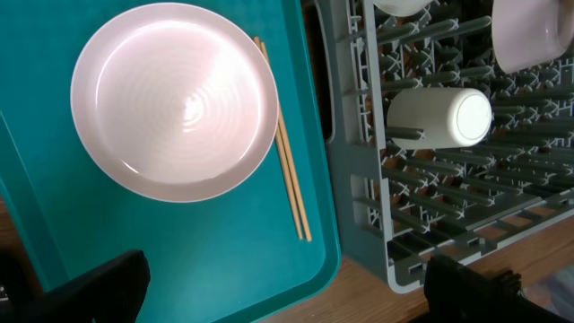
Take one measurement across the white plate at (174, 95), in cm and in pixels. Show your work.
Real size ≈ 18.6 cm
Edges: (71, 102), (277, 102)
Size in pixels = 277 − 71 = 206 px
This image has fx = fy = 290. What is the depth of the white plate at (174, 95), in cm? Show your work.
Distance = focal length × real size / size in pixels = 290 × 18.6 / 206 = 26.2 cm
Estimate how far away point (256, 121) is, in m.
0.319
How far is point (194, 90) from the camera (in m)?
0.293
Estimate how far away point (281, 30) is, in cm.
32.0
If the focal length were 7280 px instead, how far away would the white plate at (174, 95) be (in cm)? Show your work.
Distance = focal length × real size / size in pixels = 7280 × 18.6 / 206 = 657.3 cm
